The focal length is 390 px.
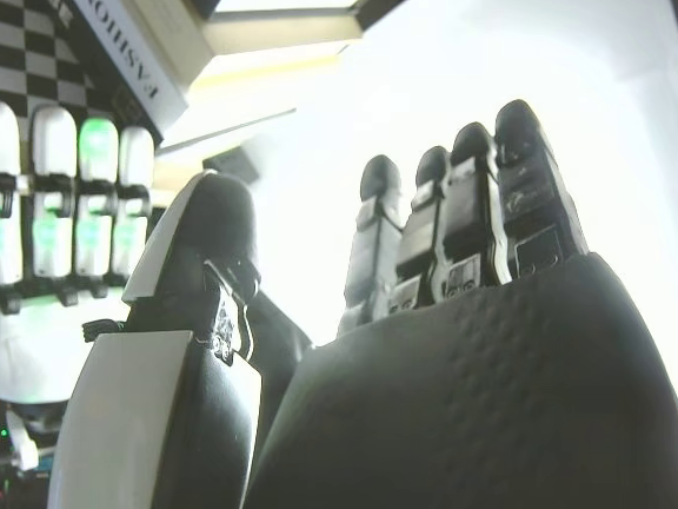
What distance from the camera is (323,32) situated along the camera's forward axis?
274 millimetres

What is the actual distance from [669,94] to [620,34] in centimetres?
7.3

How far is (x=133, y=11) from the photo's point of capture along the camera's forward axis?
21.0 cm

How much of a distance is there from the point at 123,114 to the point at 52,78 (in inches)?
1.66

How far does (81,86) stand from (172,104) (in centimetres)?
7.2

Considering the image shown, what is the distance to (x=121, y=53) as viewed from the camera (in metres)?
0.23

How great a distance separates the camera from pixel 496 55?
1.312ft

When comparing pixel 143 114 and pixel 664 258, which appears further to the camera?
pixel 664 258

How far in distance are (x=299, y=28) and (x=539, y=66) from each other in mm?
271

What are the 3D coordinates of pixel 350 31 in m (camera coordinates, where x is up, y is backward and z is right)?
(0.171, -0.301, 0.009)

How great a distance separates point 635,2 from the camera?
0.32 meters

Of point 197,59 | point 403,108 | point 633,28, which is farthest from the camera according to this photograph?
point 403,108

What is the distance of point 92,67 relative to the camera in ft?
0.81

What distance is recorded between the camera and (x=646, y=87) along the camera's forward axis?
0.34 meters

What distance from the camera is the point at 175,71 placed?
0.716ft

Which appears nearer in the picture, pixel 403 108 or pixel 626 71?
pixel 626 71

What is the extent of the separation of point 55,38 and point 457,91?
1.188 feet

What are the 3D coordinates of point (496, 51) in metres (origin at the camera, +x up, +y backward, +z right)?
(0.215, -0.398, 0.166)

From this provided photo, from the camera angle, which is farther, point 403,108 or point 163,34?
point 403,108

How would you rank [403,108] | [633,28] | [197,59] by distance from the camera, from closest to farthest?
1. [197,59]
2. [633,28]
3. [403,108]

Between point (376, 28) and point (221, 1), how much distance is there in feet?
1.00

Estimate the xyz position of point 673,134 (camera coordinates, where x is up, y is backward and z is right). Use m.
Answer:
(0.116, -0.341, 0.322)

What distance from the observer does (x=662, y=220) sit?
14.62 inches
